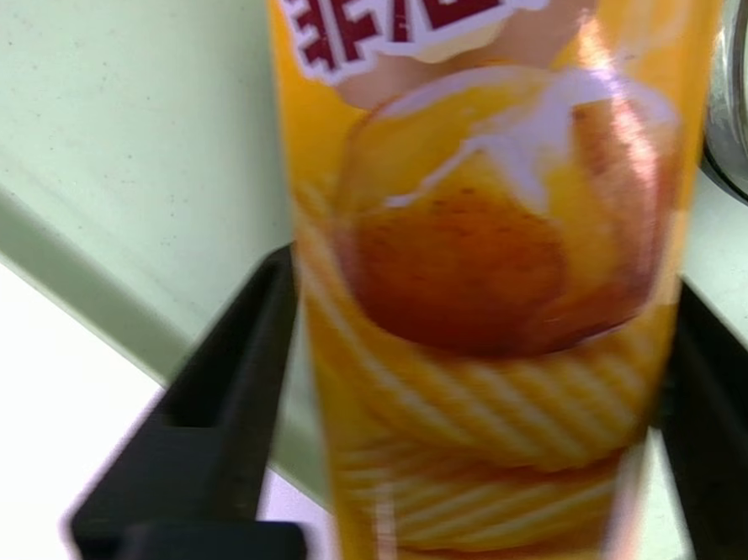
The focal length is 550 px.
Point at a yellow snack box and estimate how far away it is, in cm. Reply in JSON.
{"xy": [493, 97], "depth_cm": 6.2}
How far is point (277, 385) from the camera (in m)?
0.097
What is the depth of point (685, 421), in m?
0.088
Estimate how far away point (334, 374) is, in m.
0.081
